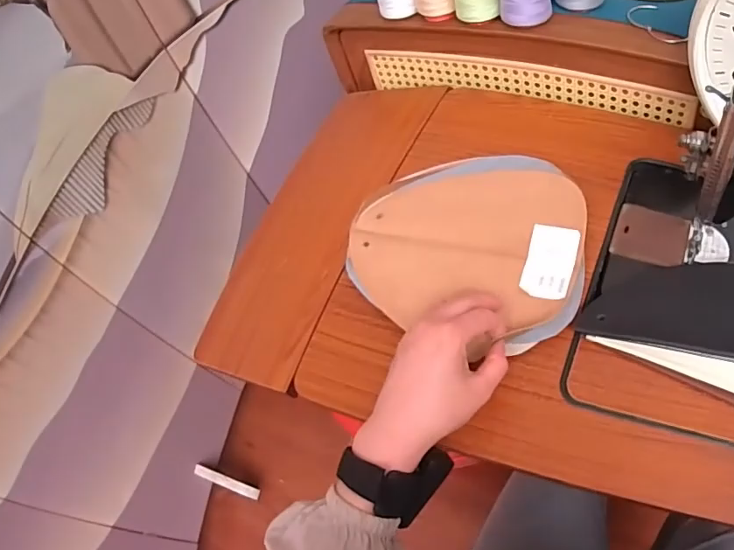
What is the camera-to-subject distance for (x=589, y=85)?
0.555m

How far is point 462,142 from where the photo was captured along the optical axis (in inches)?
23.30

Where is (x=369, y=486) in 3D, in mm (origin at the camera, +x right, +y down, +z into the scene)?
(-4, 141, 350)

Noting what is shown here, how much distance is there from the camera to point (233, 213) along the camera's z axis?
1164 millimetres

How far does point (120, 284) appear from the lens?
0.949 meters

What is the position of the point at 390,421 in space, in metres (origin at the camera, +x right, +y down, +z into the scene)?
(0.014, 0.100, 0.367)

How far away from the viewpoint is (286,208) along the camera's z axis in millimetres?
664

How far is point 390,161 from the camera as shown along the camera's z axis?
61.9 cm

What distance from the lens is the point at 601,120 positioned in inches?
21.68

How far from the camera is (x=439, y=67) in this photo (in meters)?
0.656

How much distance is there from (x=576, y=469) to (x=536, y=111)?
0.403 metres

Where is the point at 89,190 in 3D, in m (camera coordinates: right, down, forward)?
(-0.488, -0.155, 0.829)

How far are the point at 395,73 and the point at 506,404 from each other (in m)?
0.475

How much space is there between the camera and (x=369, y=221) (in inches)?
21.02
